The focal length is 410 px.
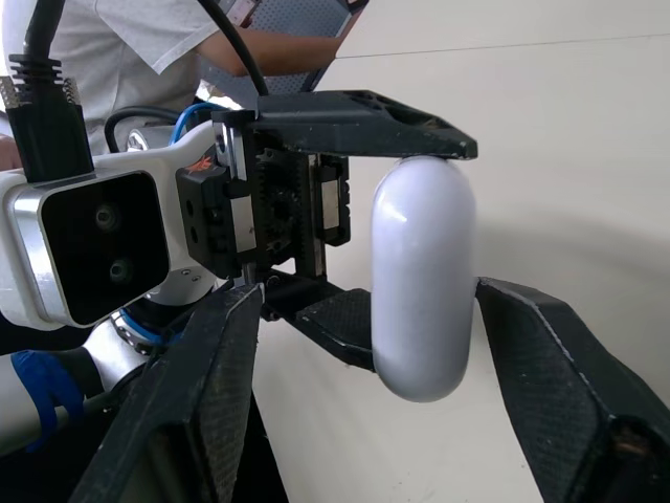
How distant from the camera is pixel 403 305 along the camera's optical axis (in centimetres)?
8.0

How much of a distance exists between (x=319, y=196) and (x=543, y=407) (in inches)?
4.22

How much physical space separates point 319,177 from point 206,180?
0.141 ft

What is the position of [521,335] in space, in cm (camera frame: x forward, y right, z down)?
(7.8, 3.5, 1.6)

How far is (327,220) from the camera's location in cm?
16.0

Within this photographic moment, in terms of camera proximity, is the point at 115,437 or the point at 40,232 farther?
the point at 40,232

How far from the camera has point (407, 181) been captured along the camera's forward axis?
0.256ft

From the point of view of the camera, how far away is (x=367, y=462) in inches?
9.95

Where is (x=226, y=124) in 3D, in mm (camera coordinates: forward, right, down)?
(128, -34, -40)

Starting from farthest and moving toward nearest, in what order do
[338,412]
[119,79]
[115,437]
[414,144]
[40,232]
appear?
[119,79], [338,412], [40,232], [414,144], [115,437]

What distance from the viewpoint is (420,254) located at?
0.251ft

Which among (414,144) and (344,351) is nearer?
(414,144)

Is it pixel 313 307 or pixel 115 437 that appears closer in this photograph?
pixel 115 437

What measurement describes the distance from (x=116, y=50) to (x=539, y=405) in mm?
964

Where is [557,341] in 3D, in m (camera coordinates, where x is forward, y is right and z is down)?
(0.067, 0.036, 0.014)

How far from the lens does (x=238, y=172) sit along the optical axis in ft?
0.438

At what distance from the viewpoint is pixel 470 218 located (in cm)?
7.8

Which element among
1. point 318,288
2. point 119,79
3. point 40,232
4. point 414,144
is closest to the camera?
point 414,144

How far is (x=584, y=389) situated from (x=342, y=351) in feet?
0.214

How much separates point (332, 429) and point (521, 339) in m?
0.241

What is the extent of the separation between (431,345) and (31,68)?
0.443 feet

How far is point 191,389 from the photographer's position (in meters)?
0.061

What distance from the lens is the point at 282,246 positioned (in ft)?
0.518
